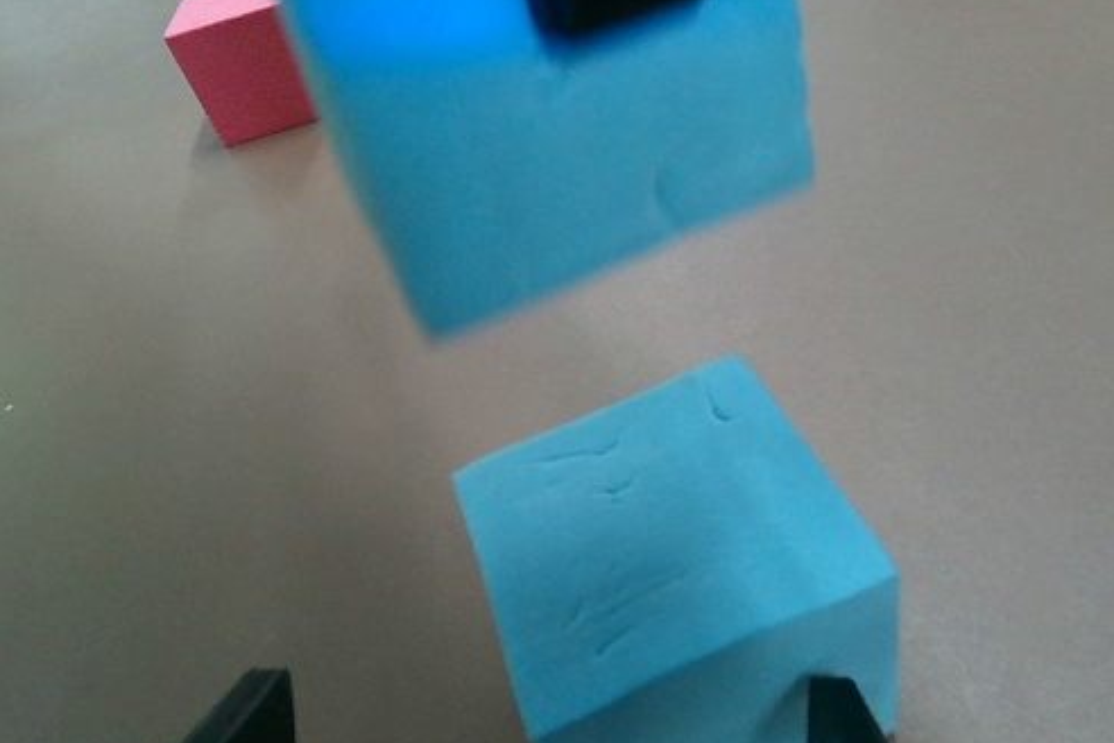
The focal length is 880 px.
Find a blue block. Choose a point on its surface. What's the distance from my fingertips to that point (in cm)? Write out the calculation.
Where the fingertips would meet: at (559, 694), depth ≈ 16.4 cm
Blue block: at (680, 565), depth ≈ 14.3 cm
Ahead = object depth − fingertip depth = 14.3 − 16.4 = -2.1 cm
Right of the fingertips ≈ 2.1 cm
Down from the fingertips ≈ -2.9 cm
Straight-line distance = √(ahead² + right² + down²) = √((-2.1)² + 2.1² + (-2.9)²) = 4.2 cm
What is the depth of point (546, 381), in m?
0.267
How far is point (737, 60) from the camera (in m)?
0.111
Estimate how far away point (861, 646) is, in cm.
14.3
